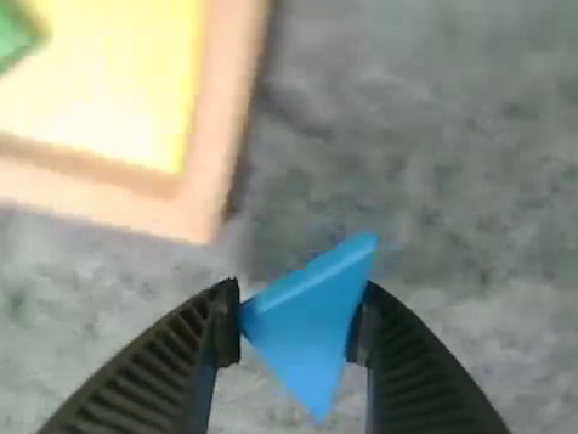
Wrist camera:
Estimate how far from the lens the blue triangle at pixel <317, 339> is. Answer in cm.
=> It's about 11.9cm away.
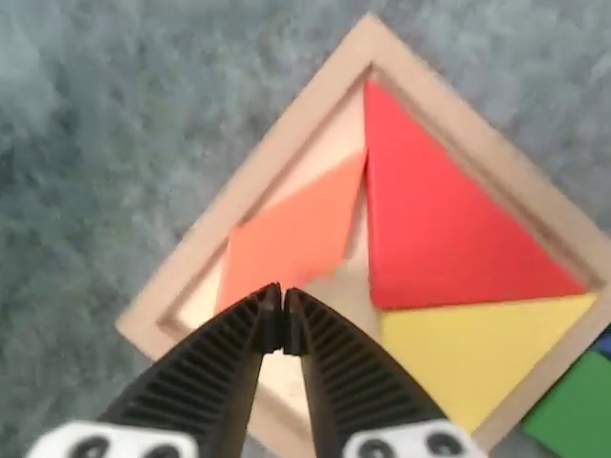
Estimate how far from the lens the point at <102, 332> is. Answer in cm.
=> It's about 14.5cm away.
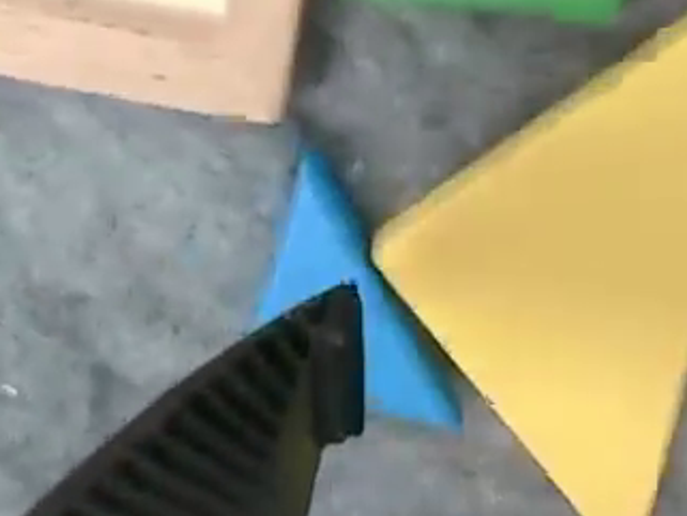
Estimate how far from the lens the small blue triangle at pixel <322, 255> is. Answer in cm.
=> It's about 14.1cm away.
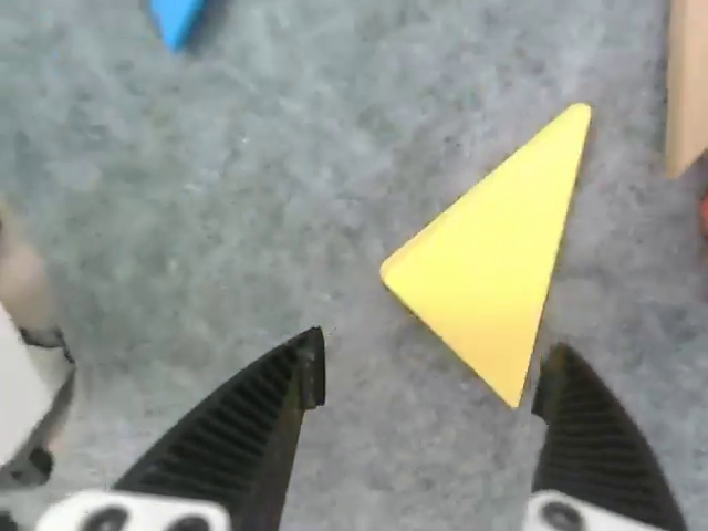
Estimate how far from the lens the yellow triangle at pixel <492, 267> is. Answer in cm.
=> It's about 14.6cm away.
